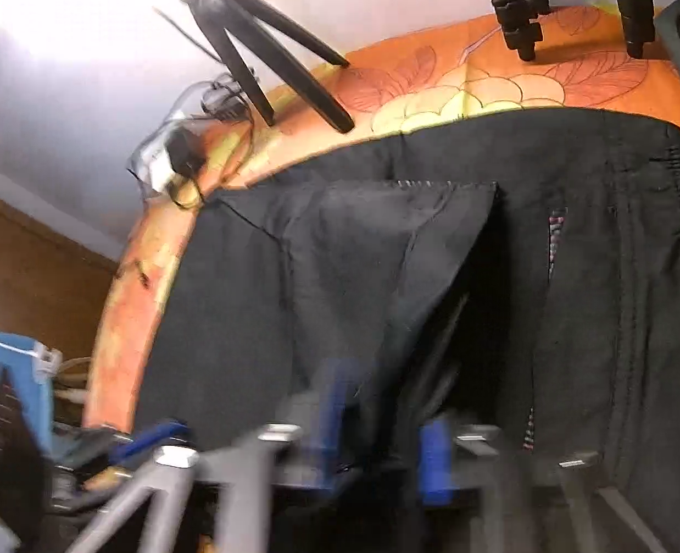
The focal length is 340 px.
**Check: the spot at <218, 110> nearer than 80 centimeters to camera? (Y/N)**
Y

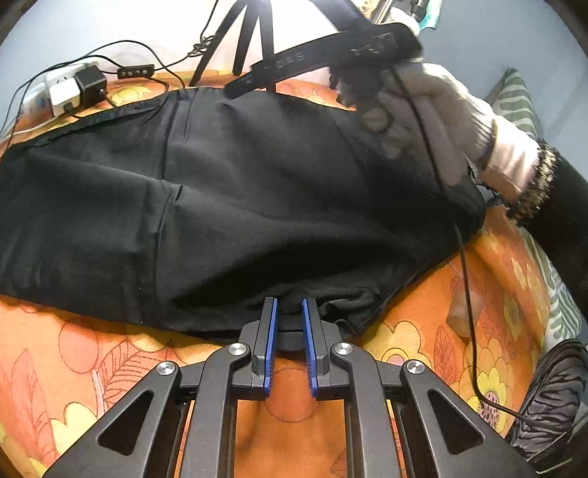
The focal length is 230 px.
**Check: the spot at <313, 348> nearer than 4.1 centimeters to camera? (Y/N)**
N

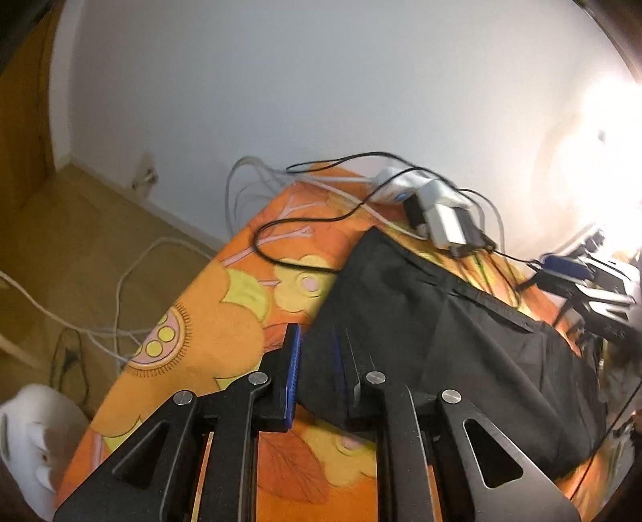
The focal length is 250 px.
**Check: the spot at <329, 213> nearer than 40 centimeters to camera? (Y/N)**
Y

